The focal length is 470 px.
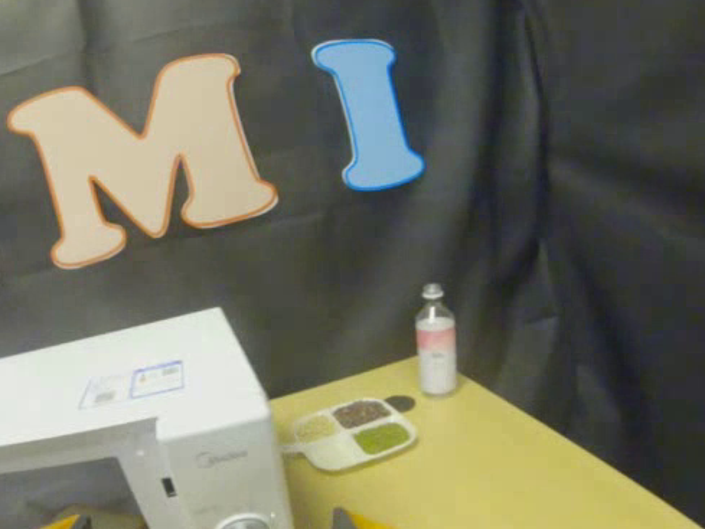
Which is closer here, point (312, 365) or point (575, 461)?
point (575, 461)

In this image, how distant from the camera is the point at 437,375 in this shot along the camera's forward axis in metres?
0.688

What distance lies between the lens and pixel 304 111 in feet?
2.338

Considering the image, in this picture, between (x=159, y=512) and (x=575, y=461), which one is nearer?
(x=159, y=512)

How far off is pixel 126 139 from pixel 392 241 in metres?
0.474

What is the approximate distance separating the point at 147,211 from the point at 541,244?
29.50 inches

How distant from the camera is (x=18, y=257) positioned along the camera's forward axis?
56.1 cm

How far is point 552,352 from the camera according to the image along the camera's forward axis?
0.894 meters

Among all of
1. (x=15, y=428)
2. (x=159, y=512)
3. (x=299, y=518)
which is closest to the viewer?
(x=15, y=428)

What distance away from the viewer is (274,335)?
29.38 inches

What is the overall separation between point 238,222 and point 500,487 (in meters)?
0.559

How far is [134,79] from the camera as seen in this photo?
60.2cm

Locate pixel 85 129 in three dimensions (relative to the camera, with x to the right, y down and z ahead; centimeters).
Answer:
(-37.5, -24.8, 58.1)

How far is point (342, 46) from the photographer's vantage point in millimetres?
719

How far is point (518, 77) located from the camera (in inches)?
32.66

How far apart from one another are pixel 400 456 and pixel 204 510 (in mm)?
335

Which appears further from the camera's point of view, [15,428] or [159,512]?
[159,512]

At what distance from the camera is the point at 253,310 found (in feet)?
2.378

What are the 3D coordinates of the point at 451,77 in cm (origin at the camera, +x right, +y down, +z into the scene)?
(21.7, -40.0, 79.7)

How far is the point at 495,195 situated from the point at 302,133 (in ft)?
1.286

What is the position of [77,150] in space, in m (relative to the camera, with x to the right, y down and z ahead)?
(-0.390, -0.210, 0.580)

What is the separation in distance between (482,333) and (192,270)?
0.572m

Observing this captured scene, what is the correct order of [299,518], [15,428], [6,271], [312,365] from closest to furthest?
[15,428]
[299,518]
[6,271]
[312,365]
